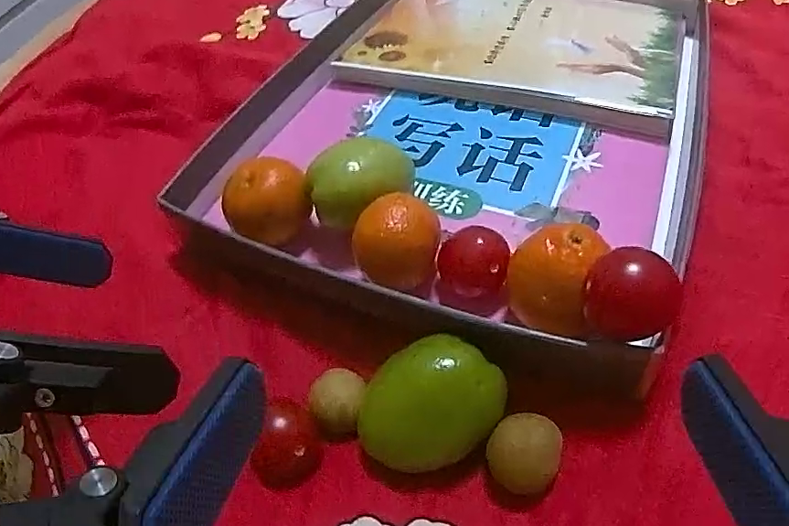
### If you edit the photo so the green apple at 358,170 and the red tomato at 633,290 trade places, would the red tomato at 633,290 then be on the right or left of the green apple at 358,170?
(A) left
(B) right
(A)

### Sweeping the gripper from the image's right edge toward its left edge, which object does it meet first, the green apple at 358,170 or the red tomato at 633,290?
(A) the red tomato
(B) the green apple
(A)

